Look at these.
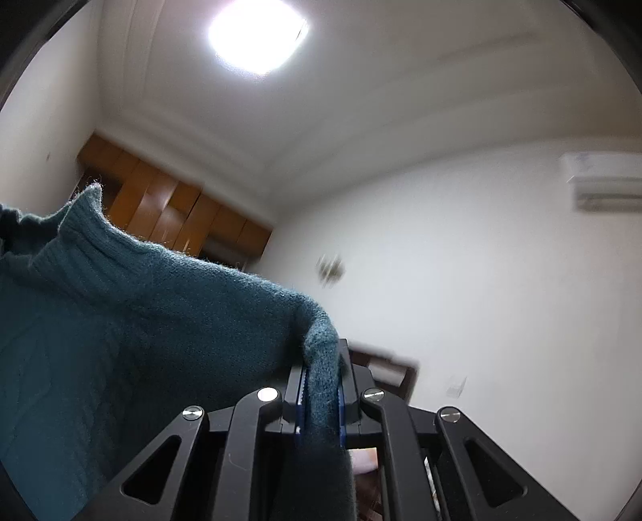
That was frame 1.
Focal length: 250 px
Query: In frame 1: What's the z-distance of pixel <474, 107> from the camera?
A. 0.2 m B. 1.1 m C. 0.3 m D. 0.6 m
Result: B
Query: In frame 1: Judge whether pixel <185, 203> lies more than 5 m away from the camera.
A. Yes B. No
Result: B
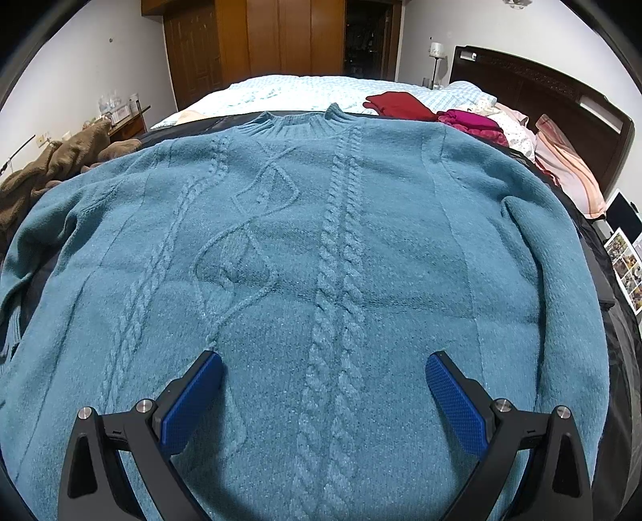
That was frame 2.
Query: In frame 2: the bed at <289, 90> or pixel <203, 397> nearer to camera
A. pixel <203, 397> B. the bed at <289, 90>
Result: A
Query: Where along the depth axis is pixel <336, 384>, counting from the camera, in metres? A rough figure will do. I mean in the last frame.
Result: 0.1 m
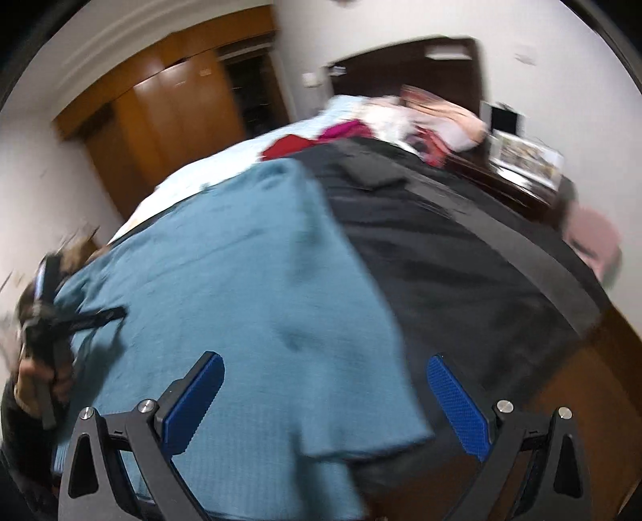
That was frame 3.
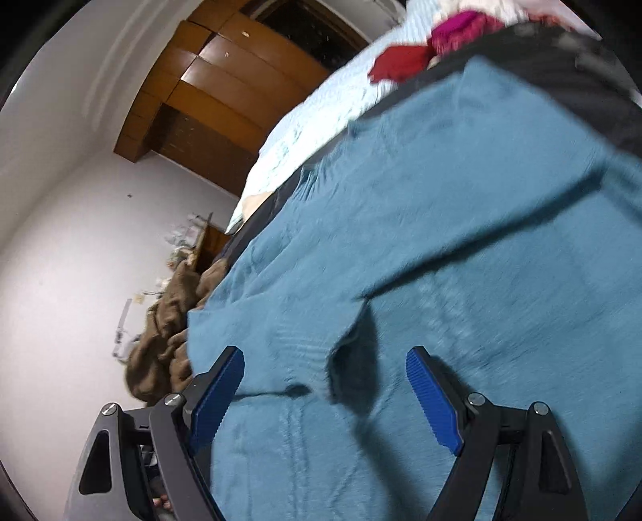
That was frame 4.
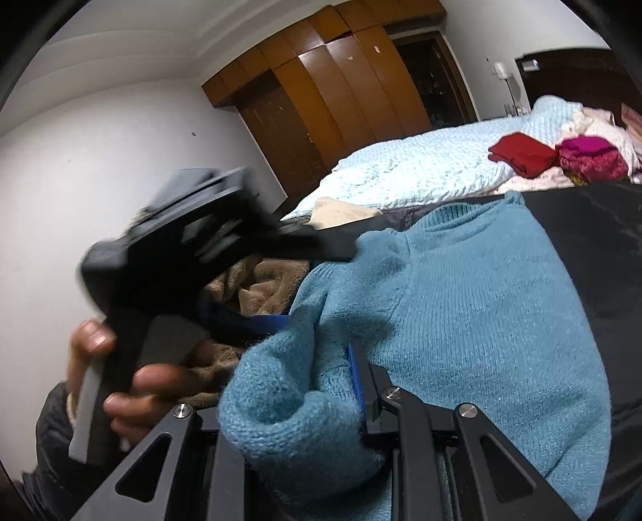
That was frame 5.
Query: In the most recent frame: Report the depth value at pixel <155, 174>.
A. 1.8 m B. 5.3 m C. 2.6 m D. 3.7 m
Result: A
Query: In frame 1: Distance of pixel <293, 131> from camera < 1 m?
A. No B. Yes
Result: A
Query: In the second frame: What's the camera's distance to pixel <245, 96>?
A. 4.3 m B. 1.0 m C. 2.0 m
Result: B
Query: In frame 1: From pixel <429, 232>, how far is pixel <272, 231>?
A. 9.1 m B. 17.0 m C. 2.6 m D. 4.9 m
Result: C
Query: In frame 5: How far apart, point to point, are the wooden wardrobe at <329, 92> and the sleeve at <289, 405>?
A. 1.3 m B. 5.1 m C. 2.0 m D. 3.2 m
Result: D
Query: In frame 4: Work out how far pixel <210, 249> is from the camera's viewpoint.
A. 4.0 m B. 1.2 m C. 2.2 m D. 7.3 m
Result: C
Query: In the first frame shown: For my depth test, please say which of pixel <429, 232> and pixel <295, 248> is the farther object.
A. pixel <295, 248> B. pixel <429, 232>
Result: A
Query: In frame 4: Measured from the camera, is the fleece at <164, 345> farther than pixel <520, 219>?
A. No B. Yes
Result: B
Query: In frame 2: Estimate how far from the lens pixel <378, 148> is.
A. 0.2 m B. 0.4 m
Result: A
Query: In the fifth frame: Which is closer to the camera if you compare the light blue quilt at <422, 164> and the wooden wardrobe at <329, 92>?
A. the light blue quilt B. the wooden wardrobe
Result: A
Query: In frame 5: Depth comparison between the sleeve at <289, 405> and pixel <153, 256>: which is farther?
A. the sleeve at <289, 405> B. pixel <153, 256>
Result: B
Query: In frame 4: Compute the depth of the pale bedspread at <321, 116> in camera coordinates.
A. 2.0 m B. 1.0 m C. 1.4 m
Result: B
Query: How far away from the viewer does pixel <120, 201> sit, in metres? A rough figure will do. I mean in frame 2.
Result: 0.2 m
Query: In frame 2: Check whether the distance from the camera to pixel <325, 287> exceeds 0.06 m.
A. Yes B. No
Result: A
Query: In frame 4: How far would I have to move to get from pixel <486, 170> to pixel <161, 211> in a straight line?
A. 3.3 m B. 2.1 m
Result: A
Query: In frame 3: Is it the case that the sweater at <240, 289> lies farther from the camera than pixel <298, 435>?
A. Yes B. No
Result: A
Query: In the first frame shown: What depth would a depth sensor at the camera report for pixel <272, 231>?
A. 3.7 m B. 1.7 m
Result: A
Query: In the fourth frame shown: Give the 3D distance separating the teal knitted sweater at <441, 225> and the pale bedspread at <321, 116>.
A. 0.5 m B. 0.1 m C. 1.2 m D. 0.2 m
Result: C
